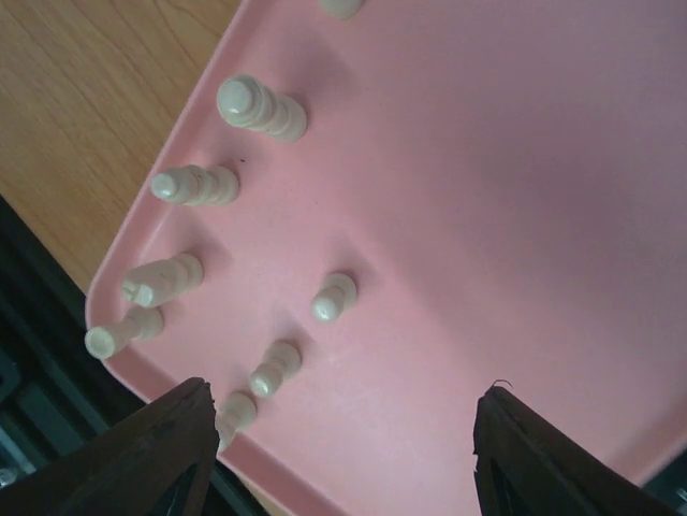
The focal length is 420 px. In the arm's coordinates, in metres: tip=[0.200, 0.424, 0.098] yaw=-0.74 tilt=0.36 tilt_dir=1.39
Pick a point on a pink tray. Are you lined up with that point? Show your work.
Pink tray: pixel (487, 163)
Going straight down, the gripper lands at: (387, 313)
Error right in the picture ≈ 0.035 m
Error up in the picture ≈ 0.059 m
Picture right, in the arm's axes = (cos(yaw), sin(yaw)) = (cos(-0.74), sin(-0.74)) = (0.738, -0.674)
Picture up, in the arm's axes = (-sin(yaw), cos(yaw)) = (0.674, 0.738)
Move = error right * picture right + error up * picture up = 0.035 * (0.738, -0.674) + 0.059 * (0.674, 0.738) = (0.066, 0.020) m
New position = tip + move = (0.200, 0.424) + (0.066, 0.020) = (0.266, 0.444) m
Distance to move = sqrt(0.066^2 + 0.020^2) = 0.069 m
Lined up (within 0.02 m)? 0.069 >= 0.02, so no
